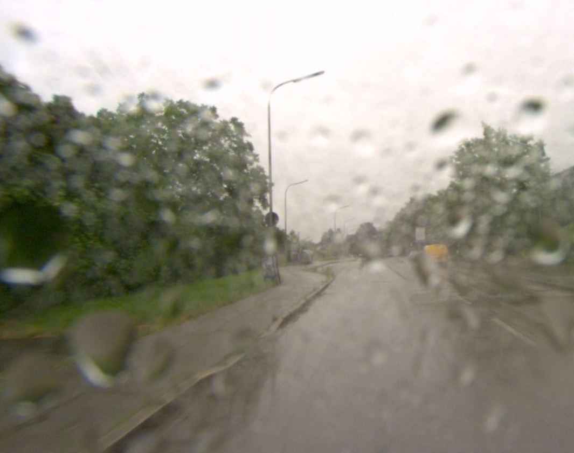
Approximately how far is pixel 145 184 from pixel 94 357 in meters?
10.2

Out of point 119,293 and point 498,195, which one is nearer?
point 119,293

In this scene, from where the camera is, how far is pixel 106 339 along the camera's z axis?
31.4ft

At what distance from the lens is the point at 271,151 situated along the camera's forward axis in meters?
21.1

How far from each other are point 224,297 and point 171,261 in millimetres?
6853

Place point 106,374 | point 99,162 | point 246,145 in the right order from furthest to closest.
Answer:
point 246,145
point 99,162
point 106,374

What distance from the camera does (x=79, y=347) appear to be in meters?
9.04

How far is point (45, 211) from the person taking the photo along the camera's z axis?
10.1 m

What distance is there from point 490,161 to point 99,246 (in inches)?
1827

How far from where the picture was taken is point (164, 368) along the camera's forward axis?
726 cm

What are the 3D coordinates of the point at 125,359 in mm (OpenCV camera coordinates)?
(-2273, 1979, 7775)

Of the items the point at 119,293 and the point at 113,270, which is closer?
the point at 113,270

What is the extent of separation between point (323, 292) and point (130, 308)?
815 centimetres

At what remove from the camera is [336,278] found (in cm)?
2836

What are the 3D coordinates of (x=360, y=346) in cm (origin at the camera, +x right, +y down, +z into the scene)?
(132, 205, 821)

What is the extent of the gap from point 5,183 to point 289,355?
21.0 feet

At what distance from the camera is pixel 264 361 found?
25.4ft

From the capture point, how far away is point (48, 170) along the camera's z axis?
10972 mm

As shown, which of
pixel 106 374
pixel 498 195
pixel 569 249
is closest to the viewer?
pixel 106 374

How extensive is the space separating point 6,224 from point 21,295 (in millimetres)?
1510

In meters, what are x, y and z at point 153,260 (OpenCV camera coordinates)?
(-4.02, 1.15, 16.81)

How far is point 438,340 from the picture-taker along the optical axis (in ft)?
28.4

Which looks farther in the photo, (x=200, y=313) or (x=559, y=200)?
(x=559, y=200)
